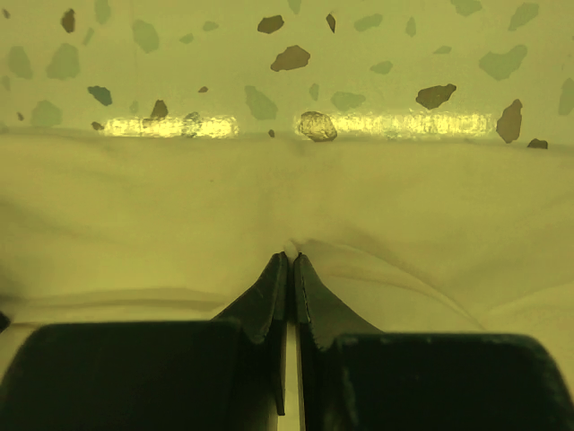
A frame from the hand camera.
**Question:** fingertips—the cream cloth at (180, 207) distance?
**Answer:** Approximately 7.9 cm

